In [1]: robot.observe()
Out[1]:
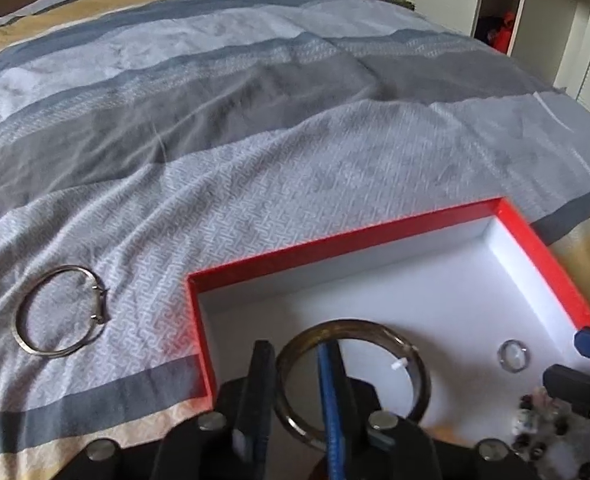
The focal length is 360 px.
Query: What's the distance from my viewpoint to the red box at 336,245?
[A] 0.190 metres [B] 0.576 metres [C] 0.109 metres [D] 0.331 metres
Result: [A]
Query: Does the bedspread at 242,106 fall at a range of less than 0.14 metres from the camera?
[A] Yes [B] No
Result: [B]
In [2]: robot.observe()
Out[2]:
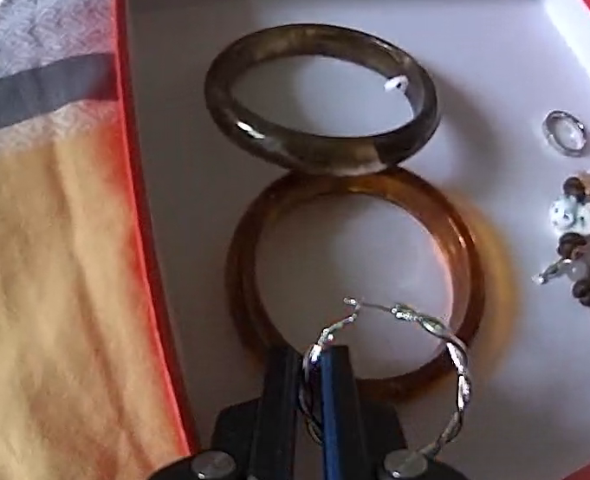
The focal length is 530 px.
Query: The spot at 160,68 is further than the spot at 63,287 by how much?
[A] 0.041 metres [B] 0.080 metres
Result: [A]
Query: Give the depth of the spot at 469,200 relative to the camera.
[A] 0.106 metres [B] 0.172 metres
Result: [B]
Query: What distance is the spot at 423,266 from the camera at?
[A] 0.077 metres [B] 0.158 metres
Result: [B]
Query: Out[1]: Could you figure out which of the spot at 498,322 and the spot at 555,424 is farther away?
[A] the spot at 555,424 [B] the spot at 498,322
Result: [B]
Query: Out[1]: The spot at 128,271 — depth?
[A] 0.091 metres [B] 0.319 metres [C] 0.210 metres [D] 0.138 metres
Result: [C]
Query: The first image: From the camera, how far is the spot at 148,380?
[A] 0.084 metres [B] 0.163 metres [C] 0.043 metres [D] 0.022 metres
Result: [B]
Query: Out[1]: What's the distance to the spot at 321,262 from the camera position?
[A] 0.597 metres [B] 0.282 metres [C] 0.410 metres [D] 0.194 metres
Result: [D]
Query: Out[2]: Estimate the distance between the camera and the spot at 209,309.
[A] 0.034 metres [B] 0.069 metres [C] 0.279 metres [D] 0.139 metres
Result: [D]
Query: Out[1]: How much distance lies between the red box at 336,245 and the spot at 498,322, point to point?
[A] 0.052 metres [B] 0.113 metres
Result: [B]
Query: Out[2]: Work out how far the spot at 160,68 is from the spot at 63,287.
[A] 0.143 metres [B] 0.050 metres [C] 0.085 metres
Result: [C]
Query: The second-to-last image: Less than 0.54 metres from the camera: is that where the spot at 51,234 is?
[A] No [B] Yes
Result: [B]
